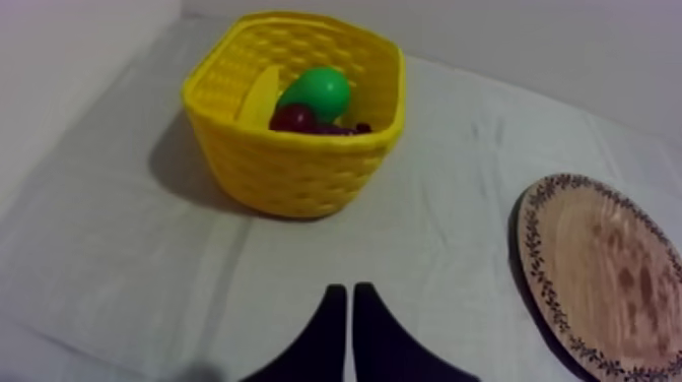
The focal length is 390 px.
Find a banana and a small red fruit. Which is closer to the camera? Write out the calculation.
Banana: at (262, 97), depth: about 42.4 cm
Small red fruit: at (292, 118), depth: about 37.6 cm
Compare the depths: 37.6 < 42.4
Answer: small red fruit
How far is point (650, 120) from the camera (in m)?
0.60
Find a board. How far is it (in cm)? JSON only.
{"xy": [609, 274], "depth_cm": 35.0}
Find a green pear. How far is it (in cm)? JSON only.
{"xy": [318, 91], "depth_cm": 40.8}
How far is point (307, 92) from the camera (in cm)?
40.9
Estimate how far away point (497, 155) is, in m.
0.47
